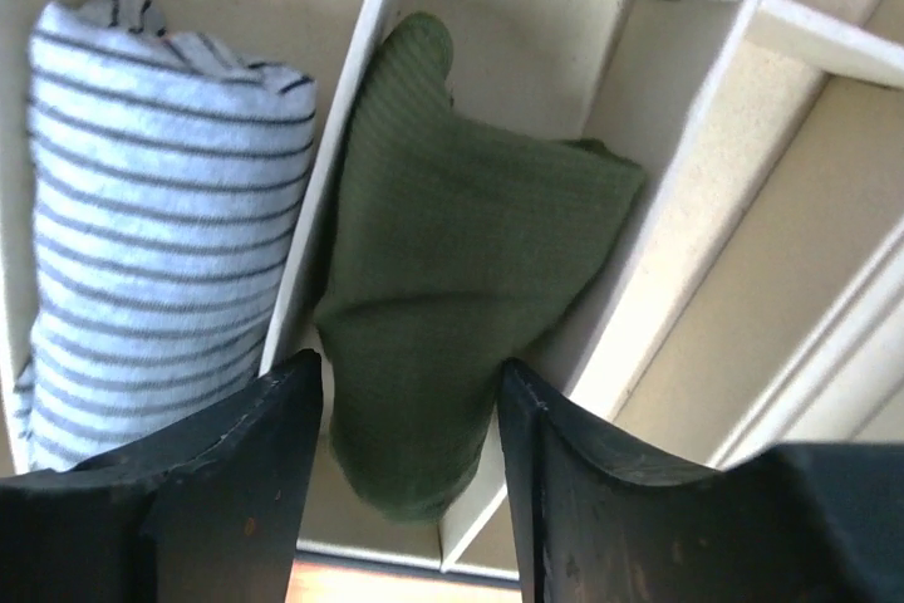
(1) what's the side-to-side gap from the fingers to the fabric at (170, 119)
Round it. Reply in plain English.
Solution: To line the gripper up with the fabric at (170, 119), it needs to move 4 cm to the left.
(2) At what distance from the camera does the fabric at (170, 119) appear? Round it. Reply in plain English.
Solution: The fabric at (170, 119) sits 9 cm from the camera.
